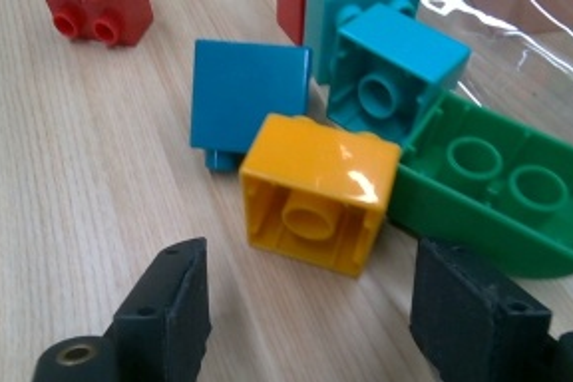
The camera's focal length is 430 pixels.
Input: how far apart the orange brick @ (319,191) and the green brick @ (512,188)
Give it in centimetres. Number only.
Output: 4.6
Input: From the camera, how far is the orange brick @ (319,191)? Give it in centimetres. Number only.
Output: 9.0
Input: Width across the orange brick @ (319,191), please. Give it in centimetres. Number only.
Output: 3.1
